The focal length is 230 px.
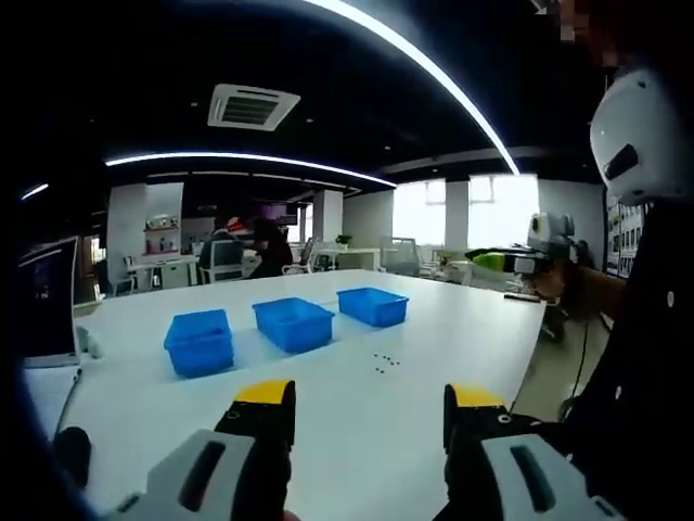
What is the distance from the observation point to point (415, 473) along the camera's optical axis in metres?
0.146

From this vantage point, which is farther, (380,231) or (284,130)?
(380,231)

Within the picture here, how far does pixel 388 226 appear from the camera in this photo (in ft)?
16.815

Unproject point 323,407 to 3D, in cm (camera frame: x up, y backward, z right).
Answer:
(-15.2, -24.3, -4.7)

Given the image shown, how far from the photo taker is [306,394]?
10.44 inches

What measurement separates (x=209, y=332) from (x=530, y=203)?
5.076 metres

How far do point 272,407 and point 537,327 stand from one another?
24.91 inches

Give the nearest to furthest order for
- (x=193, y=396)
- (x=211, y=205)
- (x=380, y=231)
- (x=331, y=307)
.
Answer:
1. (x=193, y=396)
2. (x=331, y=307)
3. (x=211, y=205)
4. (x=380, y=231)

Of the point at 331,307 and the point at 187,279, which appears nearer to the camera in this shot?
the point at 331,307

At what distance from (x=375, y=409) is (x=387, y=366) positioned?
107 millimetres

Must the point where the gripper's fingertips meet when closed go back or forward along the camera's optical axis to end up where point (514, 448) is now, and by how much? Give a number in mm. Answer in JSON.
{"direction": "back", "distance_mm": 79}

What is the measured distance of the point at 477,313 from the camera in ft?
1.970

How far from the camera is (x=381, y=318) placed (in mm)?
514

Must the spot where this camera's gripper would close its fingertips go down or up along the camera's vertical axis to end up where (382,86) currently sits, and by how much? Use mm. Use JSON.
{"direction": "up", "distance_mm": 2133}

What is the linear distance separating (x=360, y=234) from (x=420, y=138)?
288.5 centimetres

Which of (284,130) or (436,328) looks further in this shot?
(284,130)

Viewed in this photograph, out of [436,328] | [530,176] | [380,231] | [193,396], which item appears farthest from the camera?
[380,231]

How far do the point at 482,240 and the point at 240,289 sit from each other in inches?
184.45

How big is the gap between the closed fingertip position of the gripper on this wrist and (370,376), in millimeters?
212

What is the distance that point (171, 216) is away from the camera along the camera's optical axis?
2640 mm

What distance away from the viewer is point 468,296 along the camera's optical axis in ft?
2.584

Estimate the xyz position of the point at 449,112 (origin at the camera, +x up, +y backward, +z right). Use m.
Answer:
(2.159, -2.185, 1.108)

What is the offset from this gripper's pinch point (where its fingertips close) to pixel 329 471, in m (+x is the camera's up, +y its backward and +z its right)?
(-0.119, -0.026, -0.027)

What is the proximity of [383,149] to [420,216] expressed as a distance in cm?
187.6

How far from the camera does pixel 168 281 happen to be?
2.222m

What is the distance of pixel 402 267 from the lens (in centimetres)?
243.3

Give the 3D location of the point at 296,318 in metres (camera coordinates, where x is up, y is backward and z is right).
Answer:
(-0.091, -0.534, -0.160)
